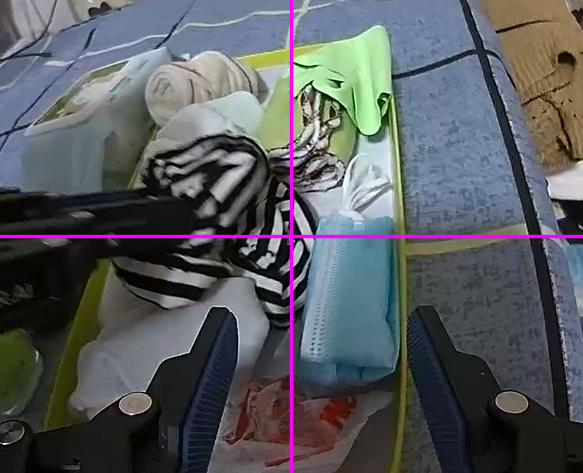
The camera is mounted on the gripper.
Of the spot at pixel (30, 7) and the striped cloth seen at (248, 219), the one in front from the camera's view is the striped cloth seen at (248, 219).
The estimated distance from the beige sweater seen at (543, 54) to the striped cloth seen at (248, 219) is 39.9 cm.
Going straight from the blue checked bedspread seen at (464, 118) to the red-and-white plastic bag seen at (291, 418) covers 20.4 cm.
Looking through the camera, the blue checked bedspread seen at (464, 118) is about 24.9 cm away.
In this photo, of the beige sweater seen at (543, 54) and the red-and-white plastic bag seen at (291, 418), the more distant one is the beige sweater.
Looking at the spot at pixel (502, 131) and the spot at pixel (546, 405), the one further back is the spot at pixel (502, 131).
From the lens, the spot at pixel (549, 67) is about 38.5 cm away.
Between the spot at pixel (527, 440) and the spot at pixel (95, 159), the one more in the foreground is the spot at pixel (527, 440).
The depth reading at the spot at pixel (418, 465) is 15.2 cm.
